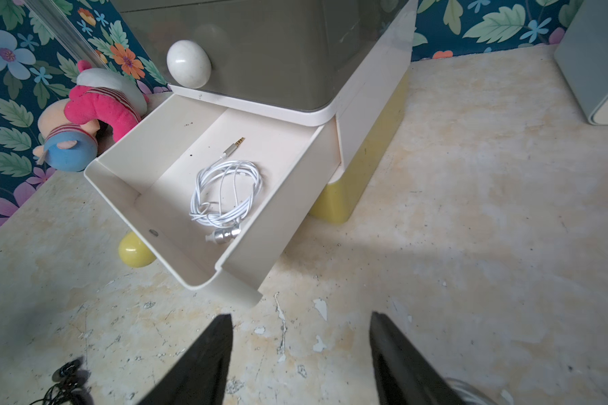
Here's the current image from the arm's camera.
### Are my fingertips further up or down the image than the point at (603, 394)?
The fingertips are further up in the image.

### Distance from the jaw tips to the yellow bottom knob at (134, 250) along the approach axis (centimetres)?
Around 7.0 cm forward.

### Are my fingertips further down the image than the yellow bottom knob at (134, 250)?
Yes.

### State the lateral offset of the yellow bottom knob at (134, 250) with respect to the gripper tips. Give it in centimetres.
Should be 12.0 cm to the left.

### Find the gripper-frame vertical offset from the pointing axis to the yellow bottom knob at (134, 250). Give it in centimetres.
Move 2.0 cm down.

